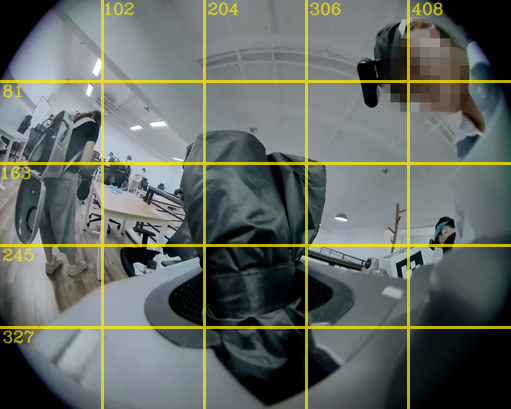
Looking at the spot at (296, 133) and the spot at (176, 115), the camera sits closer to the spot at (176, 115).
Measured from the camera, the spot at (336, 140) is 2.49 m away.
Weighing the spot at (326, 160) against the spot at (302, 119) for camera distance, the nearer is the spot at (302, 119).
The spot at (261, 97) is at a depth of 2.17 m.
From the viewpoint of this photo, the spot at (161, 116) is 1.46 m away.
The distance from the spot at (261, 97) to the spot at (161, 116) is 2.05 m.
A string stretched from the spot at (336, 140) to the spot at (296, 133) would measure 1.05 m.
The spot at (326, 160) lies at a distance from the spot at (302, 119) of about 1.60 m.
